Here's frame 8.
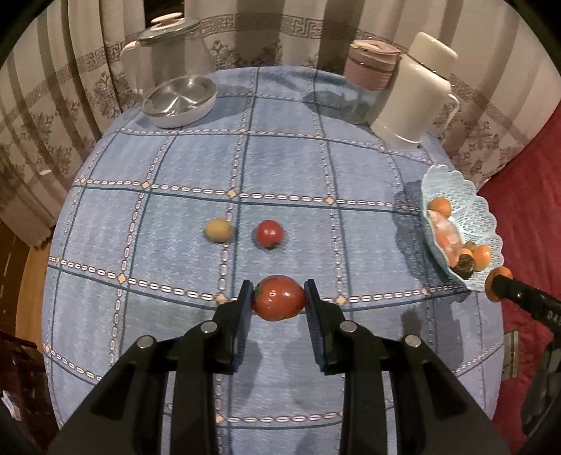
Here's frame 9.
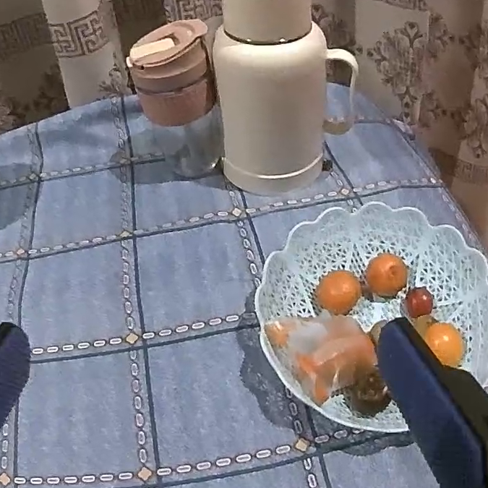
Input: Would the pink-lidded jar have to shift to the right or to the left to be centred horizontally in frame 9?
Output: right
